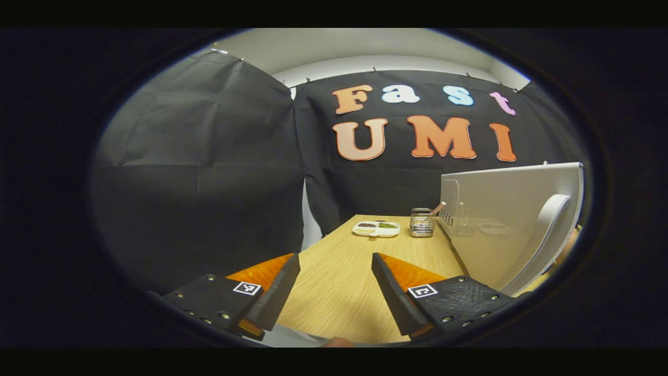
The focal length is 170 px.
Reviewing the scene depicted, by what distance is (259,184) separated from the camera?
2.522ft

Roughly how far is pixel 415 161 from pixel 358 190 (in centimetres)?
38.9

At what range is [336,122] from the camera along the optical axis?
1011 mm

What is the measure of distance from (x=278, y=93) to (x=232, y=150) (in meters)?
0.819

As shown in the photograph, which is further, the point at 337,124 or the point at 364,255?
the point at 337,124

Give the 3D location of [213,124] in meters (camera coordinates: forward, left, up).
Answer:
(0.545, 0.541, 0.338)

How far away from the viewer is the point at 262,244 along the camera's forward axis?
2.525ft

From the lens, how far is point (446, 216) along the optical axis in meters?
0.462

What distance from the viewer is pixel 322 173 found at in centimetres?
110.9

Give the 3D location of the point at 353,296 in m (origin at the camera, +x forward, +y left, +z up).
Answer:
(0.220, -0.031, -0.195)

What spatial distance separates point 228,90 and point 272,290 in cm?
103.6

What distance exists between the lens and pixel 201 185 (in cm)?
50.0

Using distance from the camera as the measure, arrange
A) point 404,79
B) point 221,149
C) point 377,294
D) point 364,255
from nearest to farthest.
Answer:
1. point 377,294
2. point 364,255
3. point 221,149
4. point 404,79

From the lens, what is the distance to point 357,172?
96.6 centimetres

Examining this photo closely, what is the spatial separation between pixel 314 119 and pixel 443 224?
1.125 metres

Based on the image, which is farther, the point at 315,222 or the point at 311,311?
the point at 315,222

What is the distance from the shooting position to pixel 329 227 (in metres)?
1.119

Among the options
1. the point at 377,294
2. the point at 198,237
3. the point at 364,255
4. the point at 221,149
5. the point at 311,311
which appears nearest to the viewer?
the point at 311,311

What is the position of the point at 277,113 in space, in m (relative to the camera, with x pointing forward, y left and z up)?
(1.004, 0.392, 0.615)

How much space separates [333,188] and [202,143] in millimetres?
823

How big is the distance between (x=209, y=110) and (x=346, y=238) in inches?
33.72

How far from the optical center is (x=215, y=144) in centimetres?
56.1

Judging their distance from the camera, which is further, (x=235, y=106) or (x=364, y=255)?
(x=235, y=106)
